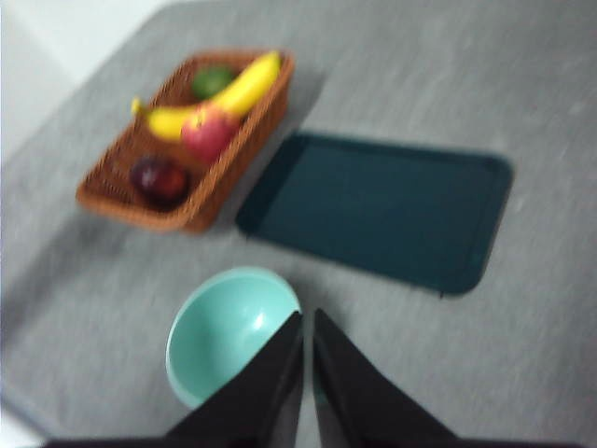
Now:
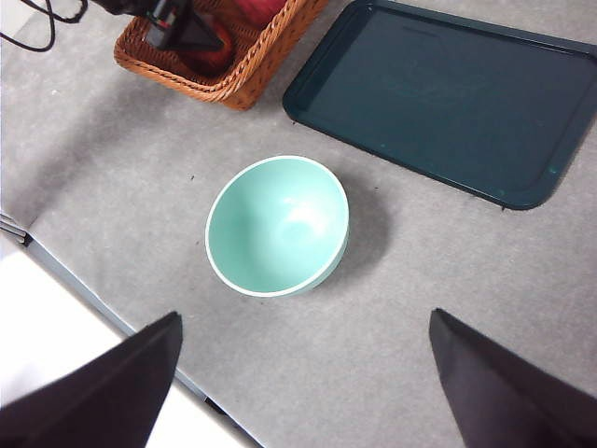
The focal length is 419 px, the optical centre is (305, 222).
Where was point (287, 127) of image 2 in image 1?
[241, 243]
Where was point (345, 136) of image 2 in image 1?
[295, 246]
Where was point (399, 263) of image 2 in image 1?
hidden
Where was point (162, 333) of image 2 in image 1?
on the gripper
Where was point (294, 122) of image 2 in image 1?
[247, 239]
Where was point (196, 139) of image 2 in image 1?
[156, 264]
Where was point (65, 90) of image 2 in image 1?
[28, 231]
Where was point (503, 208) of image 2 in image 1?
[441, 296]
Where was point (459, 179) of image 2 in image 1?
[398, 274]
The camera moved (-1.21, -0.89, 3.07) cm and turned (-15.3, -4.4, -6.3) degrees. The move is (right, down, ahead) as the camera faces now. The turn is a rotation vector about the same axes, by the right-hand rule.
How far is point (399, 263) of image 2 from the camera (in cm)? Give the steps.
Same point in image 1: hidden, so can't triangulate
Depth ~ 34.3 cm
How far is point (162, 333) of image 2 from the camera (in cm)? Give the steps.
Same point in image 1: it moves with the camera, so can't triangulate
Depth ~ 10.7 cm
